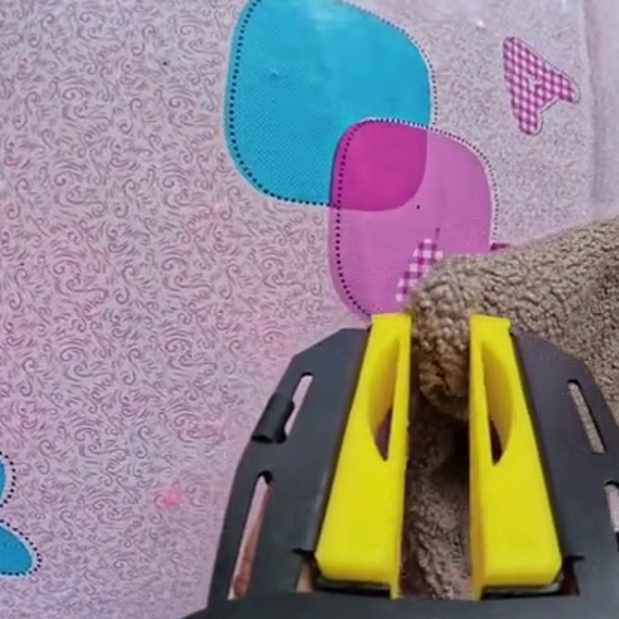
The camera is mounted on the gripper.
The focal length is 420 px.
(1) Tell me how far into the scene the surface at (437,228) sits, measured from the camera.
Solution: ~27.6 cm
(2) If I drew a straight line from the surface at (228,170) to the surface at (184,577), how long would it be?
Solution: ~23.2 cm
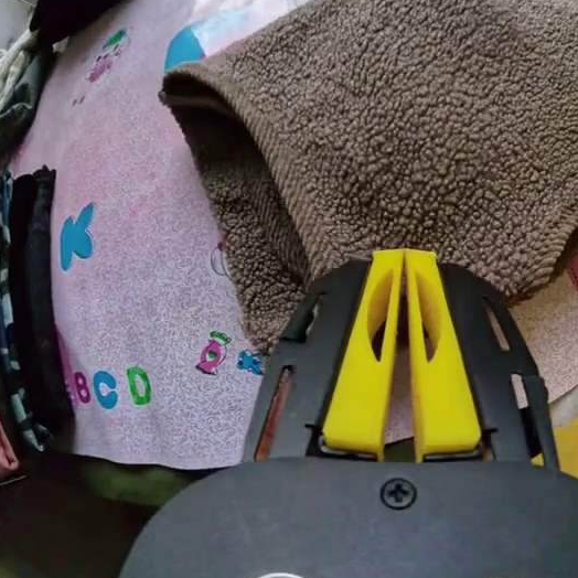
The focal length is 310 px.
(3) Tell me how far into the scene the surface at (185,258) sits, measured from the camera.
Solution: ~32.5 cm
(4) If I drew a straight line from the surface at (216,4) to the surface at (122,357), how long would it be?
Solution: ~51.0 cm
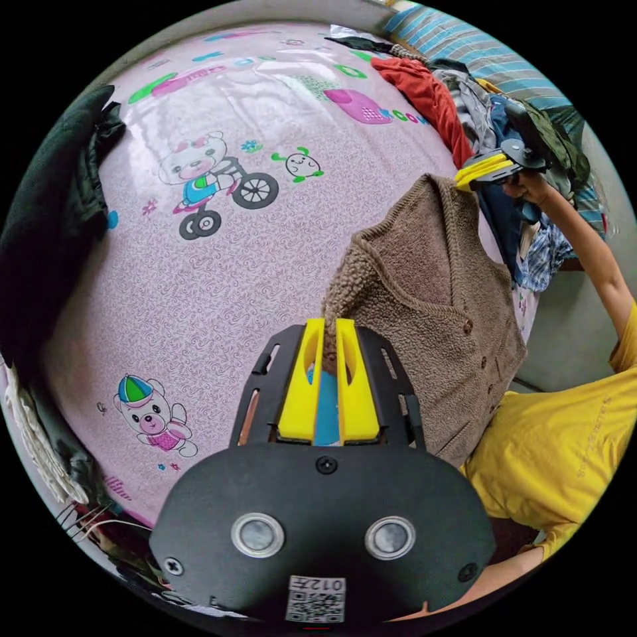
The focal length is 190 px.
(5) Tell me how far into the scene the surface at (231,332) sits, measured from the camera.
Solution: ~20.4 cm
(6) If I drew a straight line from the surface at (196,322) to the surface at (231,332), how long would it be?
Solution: ~4.4 cm
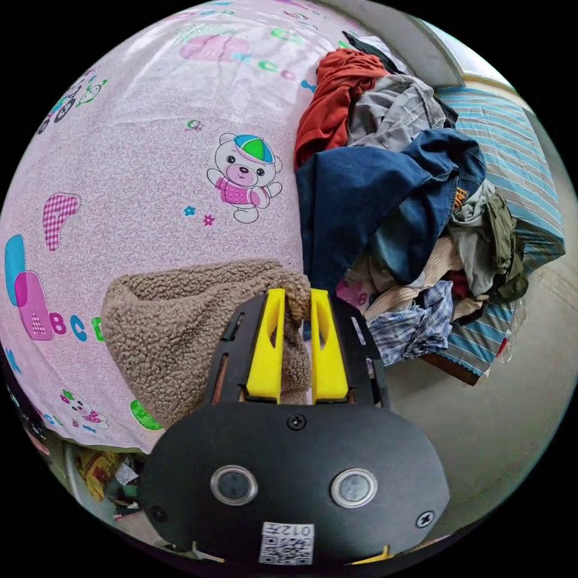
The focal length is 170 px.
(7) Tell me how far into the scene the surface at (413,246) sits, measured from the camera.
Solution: ~28.8 cm
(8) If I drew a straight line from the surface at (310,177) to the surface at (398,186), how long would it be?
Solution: ~14.5 cm
